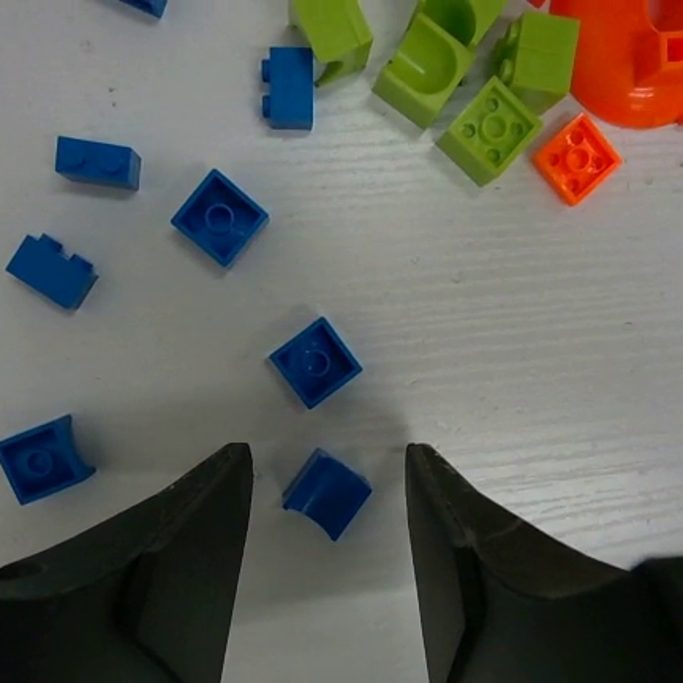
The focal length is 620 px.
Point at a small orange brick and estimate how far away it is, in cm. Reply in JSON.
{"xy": [576, 158], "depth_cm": 15.0}
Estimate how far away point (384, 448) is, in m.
0.157
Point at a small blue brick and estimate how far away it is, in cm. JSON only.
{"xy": [43, 465], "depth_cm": 14.2}
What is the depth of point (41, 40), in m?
0.137
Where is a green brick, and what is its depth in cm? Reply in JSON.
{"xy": [334, 27], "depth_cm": 12.9}
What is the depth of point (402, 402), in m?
0.156
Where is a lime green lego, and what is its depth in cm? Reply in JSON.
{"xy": [495, 127], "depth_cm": 13.9}
